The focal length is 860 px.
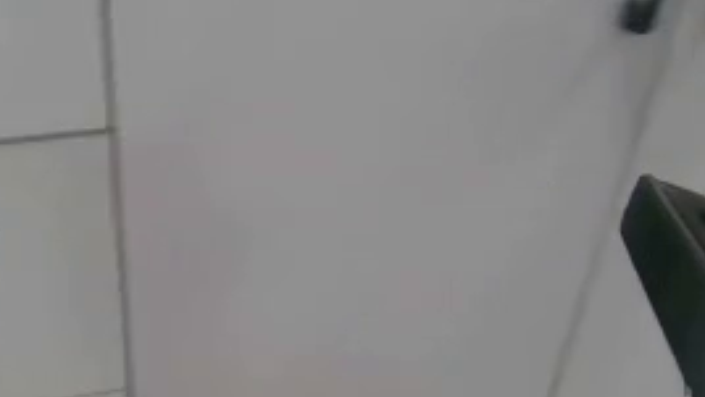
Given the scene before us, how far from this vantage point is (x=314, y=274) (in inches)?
25.17

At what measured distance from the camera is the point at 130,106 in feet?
1.691

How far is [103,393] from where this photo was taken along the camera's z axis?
62.3 centimetres

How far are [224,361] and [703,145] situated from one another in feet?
1.360

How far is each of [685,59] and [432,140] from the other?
202 mm

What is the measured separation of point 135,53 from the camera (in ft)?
1.637

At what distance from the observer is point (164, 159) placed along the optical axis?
0.542 meters

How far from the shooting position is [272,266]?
0.620 m

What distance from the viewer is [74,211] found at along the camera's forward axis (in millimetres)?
536

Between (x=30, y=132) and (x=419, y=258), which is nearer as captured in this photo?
(x=30, y=132)

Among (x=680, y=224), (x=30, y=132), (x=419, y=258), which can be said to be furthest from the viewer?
(x=419, y=258)

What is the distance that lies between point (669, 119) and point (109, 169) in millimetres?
426

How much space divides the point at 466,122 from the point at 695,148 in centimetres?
21.7

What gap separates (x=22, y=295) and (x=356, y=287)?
9.74 inches

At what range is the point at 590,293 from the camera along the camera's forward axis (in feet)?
2.519

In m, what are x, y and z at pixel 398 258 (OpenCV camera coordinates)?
(0.032, 0.047, 0.662)

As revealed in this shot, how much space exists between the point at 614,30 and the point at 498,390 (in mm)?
337

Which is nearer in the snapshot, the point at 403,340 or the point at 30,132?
the point at 30,132

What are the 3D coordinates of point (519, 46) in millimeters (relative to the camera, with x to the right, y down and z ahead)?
(109, -101, 603)

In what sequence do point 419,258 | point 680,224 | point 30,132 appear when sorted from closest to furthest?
1. point 680,224
2. point 30,132
3. point 419,258

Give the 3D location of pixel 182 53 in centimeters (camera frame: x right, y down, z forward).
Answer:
(-10.2, -8.6, 51.1)

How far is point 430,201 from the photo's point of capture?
0.644 meters

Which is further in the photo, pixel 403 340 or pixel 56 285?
pixel 403 340
